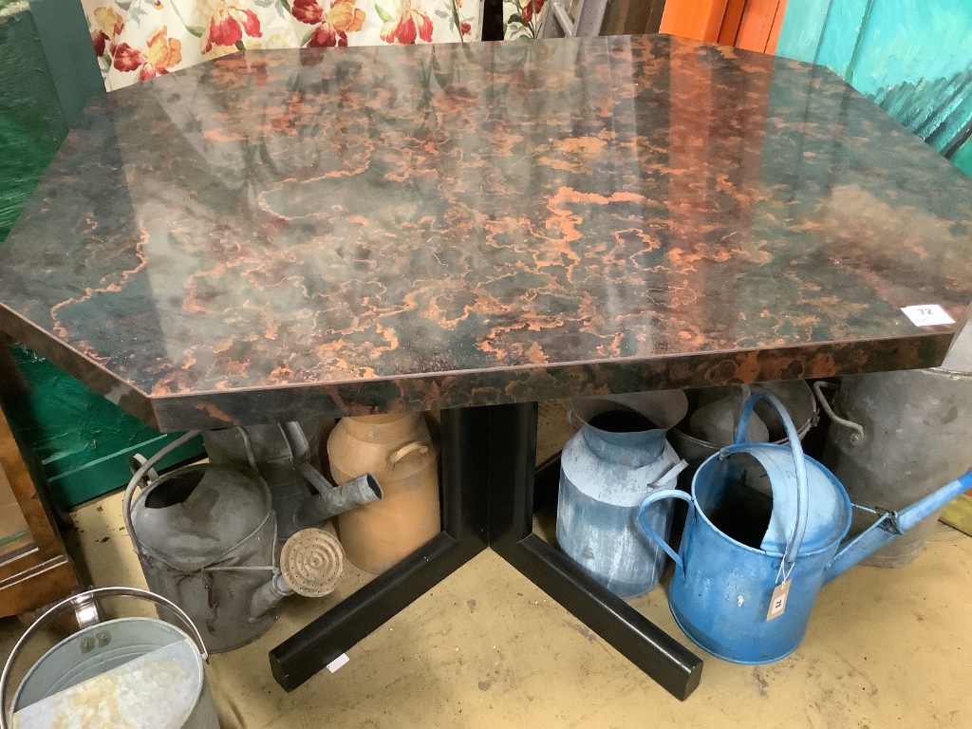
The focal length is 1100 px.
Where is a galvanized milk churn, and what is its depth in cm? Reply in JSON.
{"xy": [617, 485], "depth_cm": 182.1}
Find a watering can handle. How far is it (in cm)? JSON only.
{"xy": [796, 462], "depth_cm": 159.6}
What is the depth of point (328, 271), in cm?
131.0
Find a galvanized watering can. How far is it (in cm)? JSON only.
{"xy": [223, 548], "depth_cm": 173.2}
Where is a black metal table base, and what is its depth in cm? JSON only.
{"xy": [500, 528], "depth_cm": 196.2}
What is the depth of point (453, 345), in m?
1.220
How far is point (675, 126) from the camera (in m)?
1.619
